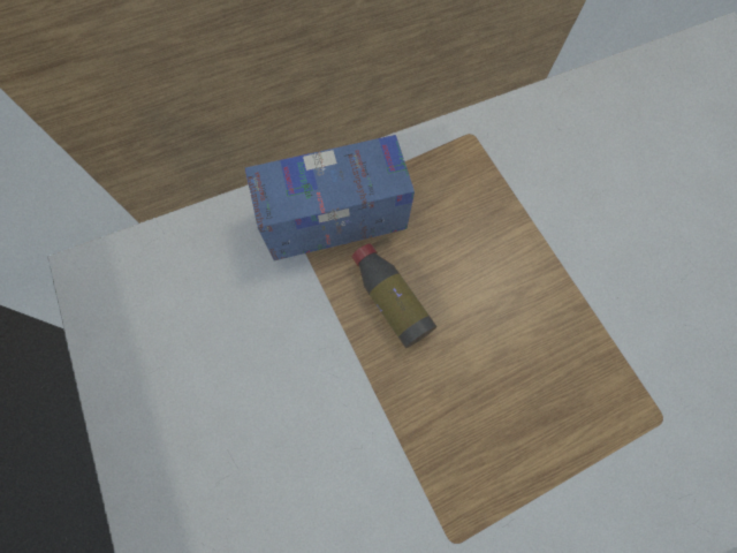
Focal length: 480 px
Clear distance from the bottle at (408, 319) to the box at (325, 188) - 0.8in
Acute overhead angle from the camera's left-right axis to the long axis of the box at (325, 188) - 15 degrees
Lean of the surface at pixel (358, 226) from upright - 0 degrees
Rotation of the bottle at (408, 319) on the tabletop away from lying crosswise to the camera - 57 degrees
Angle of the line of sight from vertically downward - 19 degrees
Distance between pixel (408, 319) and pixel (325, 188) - 6.9in
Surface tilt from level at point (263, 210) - 0 degrees
